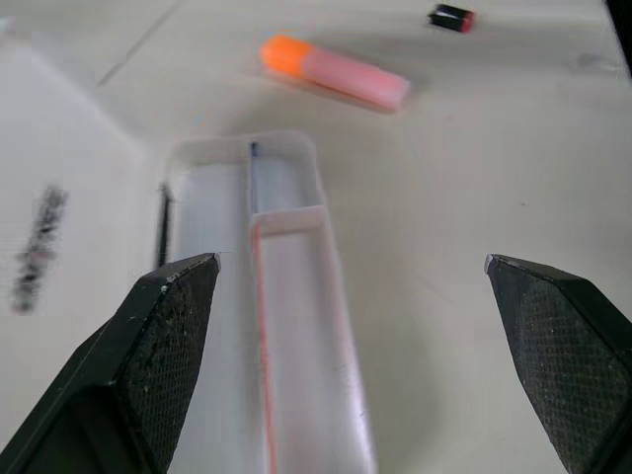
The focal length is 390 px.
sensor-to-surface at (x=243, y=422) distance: 6 inches
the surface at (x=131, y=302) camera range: 3 inches
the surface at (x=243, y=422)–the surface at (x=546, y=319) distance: 5 inches
